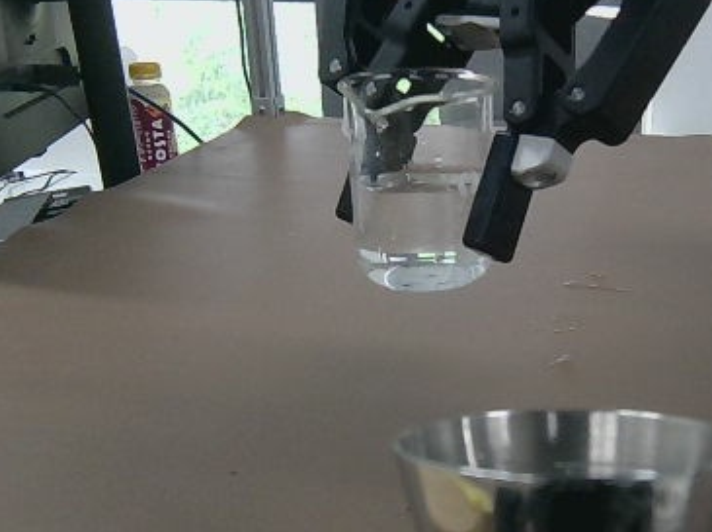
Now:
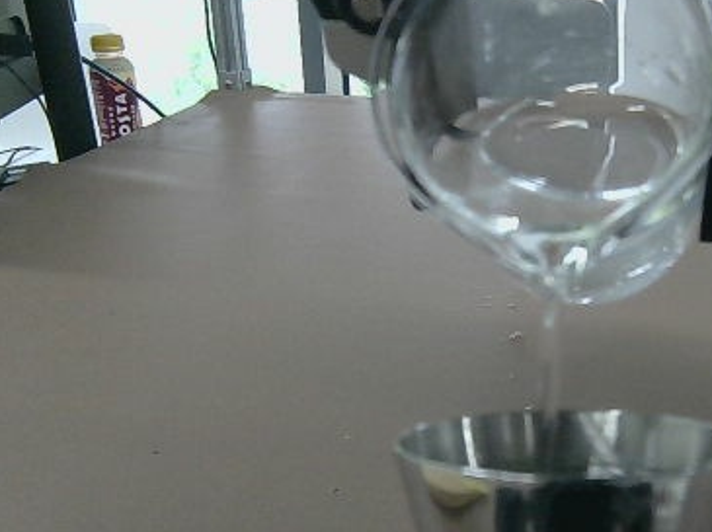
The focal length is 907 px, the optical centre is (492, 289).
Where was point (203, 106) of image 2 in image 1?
[239, 131]
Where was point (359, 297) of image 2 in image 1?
[409, 320]
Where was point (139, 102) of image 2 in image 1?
[176, 127]
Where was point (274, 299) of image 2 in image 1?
[327, 322]
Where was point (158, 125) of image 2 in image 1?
[197, 151]
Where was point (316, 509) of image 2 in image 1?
[389, 524]
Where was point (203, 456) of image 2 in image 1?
[277, 474]
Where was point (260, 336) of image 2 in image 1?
[318, 358]
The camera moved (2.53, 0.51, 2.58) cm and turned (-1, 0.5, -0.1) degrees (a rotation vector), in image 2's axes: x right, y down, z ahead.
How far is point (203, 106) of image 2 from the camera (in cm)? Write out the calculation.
Same point in image 1: (239, 131)
Lens distortion: small
With the camera's turn undone = (239, 131) rotated by (1, -0.5, 0.1) degrees = (230, 114)
Shift in x = 230 − 203 = 27 px
Pixels from centre = 230 − 492 = -262 px
Depth = (focal length × move right − pixels from centre × move ahead) / shift = (907 × 2.53 − (-262) × 2.58) / 27 = (2294.71 − (-675.96)) / 27 = 2970.67 / 27 = 110.0 cm
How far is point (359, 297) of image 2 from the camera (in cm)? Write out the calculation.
Same point in image 1: (409, 320)
Lens distortion: small
With the camera's turn undone = (409, 320) rotated by (1, -0.5, 0.1) degrees = (401, 304)
Shift in x = 401 − 359 = 42 px
Pixels from centre = 401 − 492 = -91 px
Depth = (focal length × move right − pixels from centre × move ahead) / shift = (907 × 2.53 − (-91) × 2.58) / 42 = (2294.71 − (-234.78)) / 42 = 2529.49 / 42 = 60.2 cm
